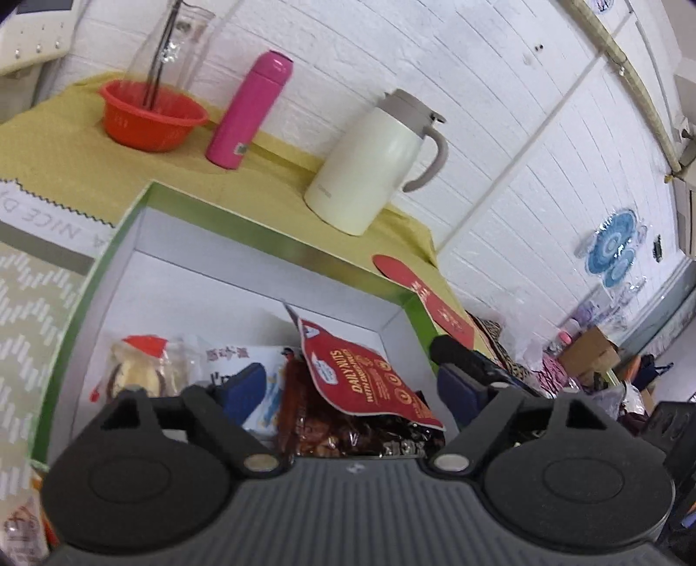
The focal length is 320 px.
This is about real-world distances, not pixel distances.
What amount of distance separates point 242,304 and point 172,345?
0.327 ft

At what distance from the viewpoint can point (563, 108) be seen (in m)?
0.584

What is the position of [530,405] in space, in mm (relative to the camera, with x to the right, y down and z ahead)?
(52, 35, 84)

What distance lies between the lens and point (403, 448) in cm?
21.8

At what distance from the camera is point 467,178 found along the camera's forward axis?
685 mm

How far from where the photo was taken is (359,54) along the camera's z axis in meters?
0.463

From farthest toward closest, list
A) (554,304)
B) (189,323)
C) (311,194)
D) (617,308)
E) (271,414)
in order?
(617,308)
(554,304)
(311,194)
(189,323)
(271,414)

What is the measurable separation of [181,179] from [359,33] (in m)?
0.390

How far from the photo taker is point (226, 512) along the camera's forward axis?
0.140 feet

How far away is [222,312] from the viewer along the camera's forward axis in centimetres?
25.3

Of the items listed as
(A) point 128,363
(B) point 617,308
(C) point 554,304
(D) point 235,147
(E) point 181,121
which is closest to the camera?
(A) point 128,363

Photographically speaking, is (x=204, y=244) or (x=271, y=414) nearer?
(x=271, y=414)

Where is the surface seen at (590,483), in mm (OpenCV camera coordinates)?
(46, 38, 43)

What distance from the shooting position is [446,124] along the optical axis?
58.9 cm

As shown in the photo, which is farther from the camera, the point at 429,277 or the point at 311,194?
the point at 429,277

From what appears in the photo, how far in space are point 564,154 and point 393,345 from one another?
29.15 inches

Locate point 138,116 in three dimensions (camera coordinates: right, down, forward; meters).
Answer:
(-0.275, -0.215, 0.292)

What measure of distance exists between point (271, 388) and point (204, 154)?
0.428 metres

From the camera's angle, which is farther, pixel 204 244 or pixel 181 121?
pixel 181 121

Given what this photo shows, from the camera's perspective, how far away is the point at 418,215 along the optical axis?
722 mm

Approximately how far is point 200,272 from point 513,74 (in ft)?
2.307

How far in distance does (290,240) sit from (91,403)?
197mm

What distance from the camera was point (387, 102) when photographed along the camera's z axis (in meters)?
0.472
